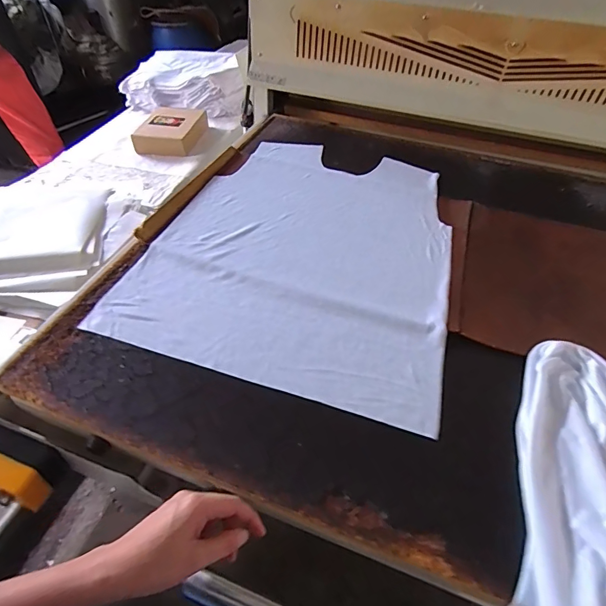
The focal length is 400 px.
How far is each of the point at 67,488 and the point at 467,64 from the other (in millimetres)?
1730

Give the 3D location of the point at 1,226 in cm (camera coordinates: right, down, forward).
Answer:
(-81.2, -20.8, 106.8)

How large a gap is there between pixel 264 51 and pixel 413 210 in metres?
0.68

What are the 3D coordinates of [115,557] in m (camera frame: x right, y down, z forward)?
(-0.156, 0.210, 0.349)

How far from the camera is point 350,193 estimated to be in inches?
37.07

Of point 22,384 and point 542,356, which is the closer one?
point 22,384

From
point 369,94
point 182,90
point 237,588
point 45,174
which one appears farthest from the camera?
point 182,90

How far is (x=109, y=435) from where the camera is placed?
0.54 meters

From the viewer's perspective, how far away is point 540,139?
3.578 ft

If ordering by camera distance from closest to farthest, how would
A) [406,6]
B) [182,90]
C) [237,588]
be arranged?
[237,588]
[406,6]
[182,90]

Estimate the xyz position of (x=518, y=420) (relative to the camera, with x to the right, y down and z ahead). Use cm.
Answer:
(29.1, 15.7, 56.4)

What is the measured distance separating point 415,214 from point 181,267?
0.51 metres

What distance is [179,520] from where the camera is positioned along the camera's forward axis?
367 millimetres

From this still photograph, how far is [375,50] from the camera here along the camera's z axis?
3.423ft

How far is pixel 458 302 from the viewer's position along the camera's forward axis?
2.330ft

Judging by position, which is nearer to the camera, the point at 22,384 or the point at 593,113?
the point at 22,384

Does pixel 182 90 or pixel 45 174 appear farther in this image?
pixel 182 90

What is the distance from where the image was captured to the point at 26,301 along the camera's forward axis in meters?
0.91

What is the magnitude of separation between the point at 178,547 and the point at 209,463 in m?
0.16

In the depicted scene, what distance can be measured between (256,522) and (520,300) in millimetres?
572

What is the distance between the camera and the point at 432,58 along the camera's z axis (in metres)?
1.02

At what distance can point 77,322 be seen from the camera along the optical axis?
645 millimetres

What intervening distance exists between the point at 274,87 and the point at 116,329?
88.3 centimetres
